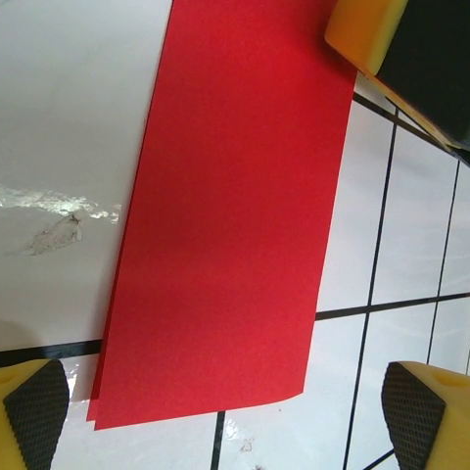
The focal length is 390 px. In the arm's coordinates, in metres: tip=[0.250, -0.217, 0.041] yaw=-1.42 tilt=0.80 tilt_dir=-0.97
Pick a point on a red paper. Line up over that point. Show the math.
Red paper: at (211, 320)
Spot straight below the gripper: (152, 339)
Error right in the picture ≈ 0.023 m
Error up in the picture ≈ 0.000 m
Picture right, in the arm's axes = (cos(yaw), sin(yaw)) = (cos(-1.42), sin(-1.42)) = (0.150, -0.989)
Picture up, in the arm's axes = (-sin(yaw), cos(yaw)) = (0.989, 0.150)
Move = error right × picture right + error up × picture up = 0.023 × (0.150, -0.989) + 0.000 × (0.989, 0.150) = (0.003, -0.023) m
Target = tip + move = (0.250, -0.217) + (0.003, -0.023) = (0.253, -0.240) m
Distance to move = √(0.003² + (-0.023)²) = 0.023 m
Lined up before moving (within 0.02 m)? 0.023 ≥ 0.02, so no
